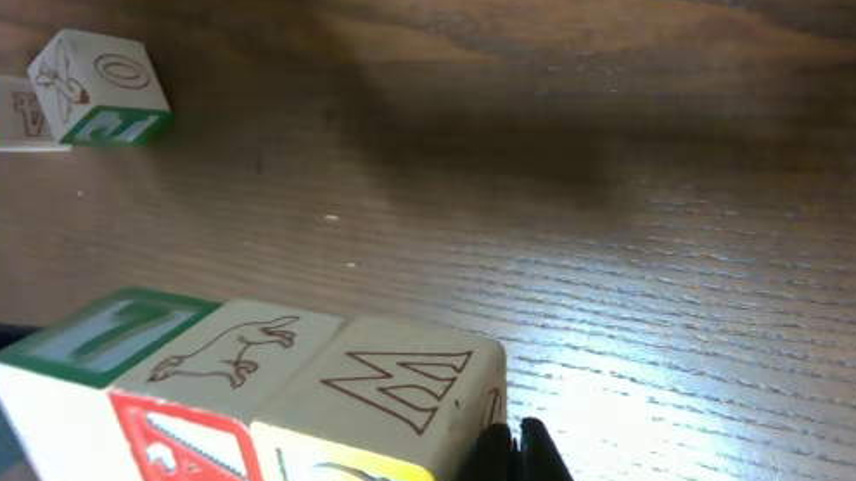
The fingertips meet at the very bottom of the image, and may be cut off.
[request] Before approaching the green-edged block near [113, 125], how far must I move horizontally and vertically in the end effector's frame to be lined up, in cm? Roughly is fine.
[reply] 15 centimeters to the left, 3 centimeters up.
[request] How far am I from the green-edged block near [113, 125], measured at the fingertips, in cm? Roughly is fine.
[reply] 20 centimeters.
